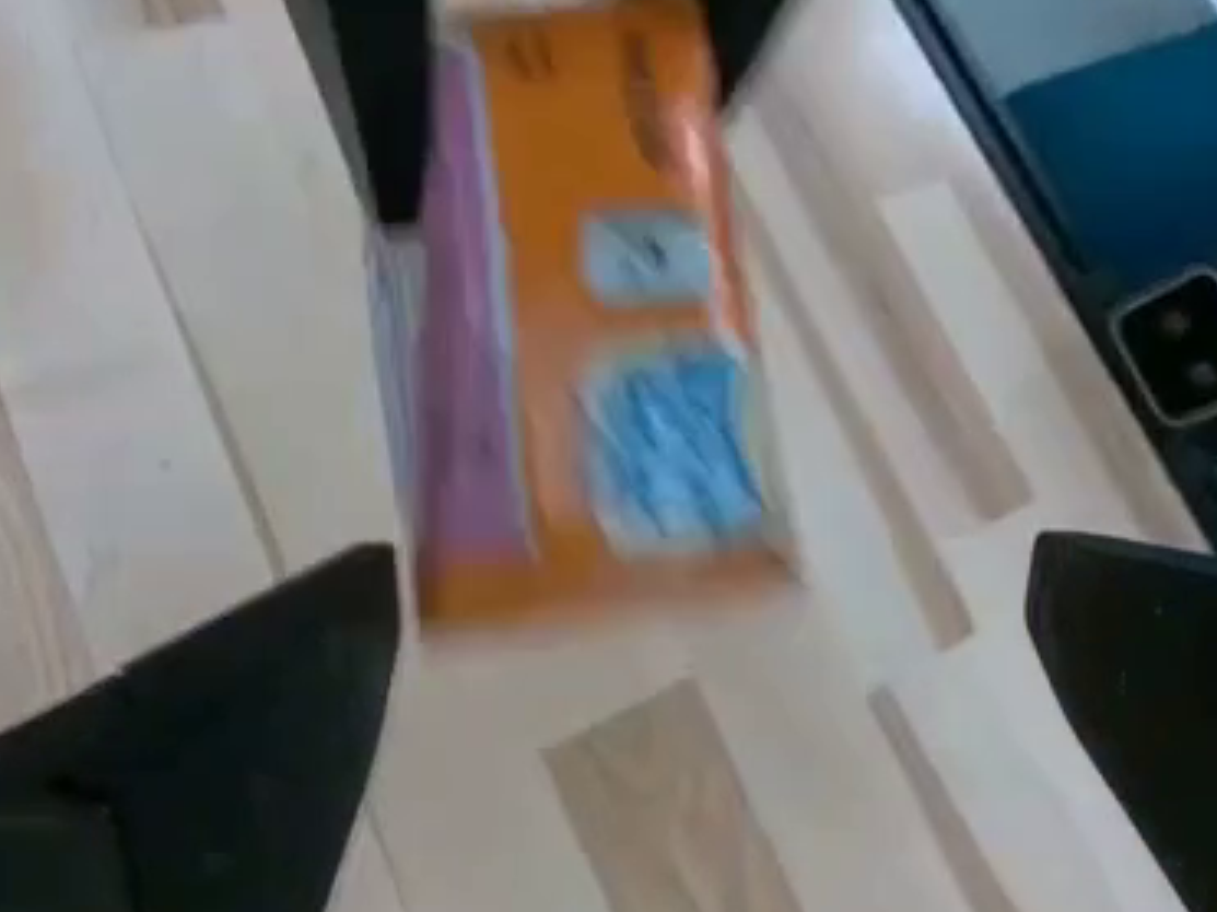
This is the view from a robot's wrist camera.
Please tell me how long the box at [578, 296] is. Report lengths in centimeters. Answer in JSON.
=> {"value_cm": 6.5}
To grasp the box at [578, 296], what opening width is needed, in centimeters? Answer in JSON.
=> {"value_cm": 3.4}
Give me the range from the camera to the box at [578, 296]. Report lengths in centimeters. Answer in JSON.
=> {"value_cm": 10.9}
